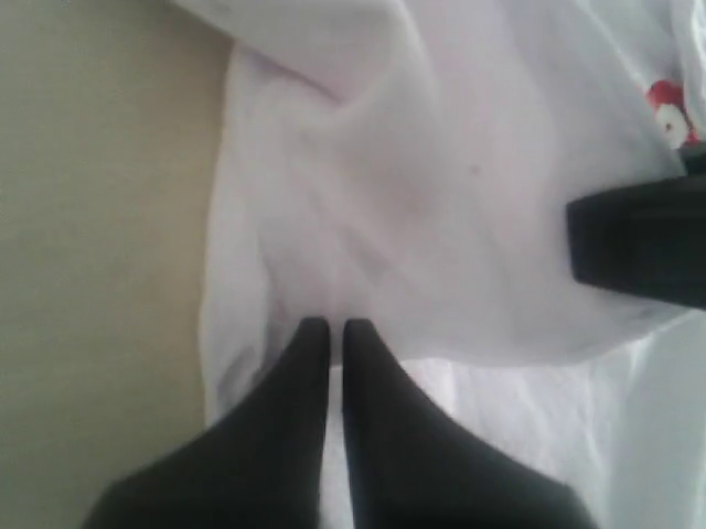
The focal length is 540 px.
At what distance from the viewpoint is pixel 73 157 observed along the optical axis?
4.23 inches

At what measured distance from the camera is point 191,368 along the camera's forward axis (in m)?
0.11

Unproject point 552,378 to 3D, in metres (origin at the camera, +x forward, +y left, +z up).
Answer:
(0.192, -0.071, -0.049)

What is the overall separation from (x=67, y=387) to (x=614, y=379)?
0.20 meters

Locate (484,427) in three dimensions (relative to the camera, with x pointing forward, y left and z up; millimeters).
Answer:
(169, -41, -58)

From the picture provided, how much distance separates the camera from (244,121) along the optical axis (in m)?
0.13

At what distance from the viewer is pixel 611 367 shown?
21.4 cm

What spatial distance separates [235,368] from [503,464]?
0.07 m

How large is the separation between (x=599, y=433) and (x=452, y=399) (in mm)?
77

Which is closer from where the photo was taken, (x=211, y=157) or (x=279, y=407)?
(x=279, y=407)

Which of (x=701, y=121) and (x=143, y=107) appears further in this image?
(x=701, y=121)

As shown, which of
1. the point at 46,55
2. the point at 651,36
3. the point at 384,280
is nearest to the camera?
the point at 46,55

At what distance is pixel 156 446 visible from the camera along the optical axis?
0.11 meters

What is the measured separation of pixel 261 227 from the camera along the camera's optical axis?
0.13 metres

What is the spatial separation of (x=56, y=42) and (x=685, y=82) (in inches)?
11.39

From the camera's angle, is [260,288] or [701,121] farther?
[701,121]

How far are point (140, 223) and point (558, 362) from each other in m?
0.15

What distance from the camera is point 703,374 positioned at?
24.4 centimetres

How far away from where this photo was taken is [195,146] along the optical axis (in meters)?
0.12

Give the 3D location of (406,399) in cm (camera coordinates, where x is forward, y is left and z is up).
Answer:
(8.7, -0.9, -2.5)

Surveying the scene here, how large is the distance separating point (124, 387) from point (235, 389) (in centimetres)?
2.3

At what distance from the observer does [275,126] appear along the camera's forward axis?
0.14 meters

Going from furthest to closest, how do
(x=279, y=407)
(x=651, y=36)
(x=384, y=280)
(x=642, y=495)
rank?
(x=651, y=36), (x=642, y=495), (x=384, y=280), (x=279, y=407)
